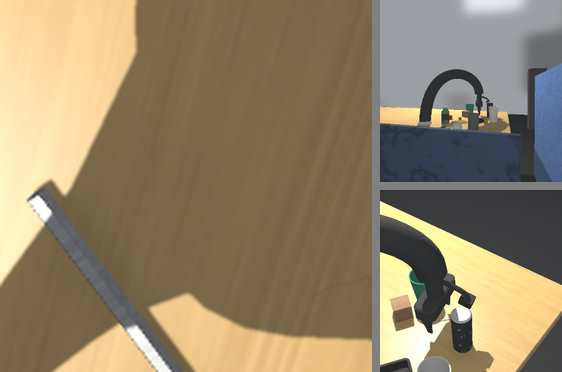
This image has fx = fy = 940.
- Estimate the distance between the camera and the point at 125,195. Answer in meters.
- Around 0.127m
- dist the point at 357,90 to the point at 335,108 in meters?
- Around 0.004m
- Please report the distance between the lens and the point at 335,108. Answer in meters.
- Around 0.120m
- I'd like the distance from the camera to the point at 156,368. Answer in meters.
- Around 0.132m
- How much distance separates the camera from the point at 310,246 in meters?
- Around 0.127m
- Is distance camera to the point at 357,90 smaller than 0.09m? Write 1 for yes and 0 for no.
- 0
- What's the straight distance from the point at 125,195 over to the point at 156,368 in meters?
- Around 0.025m
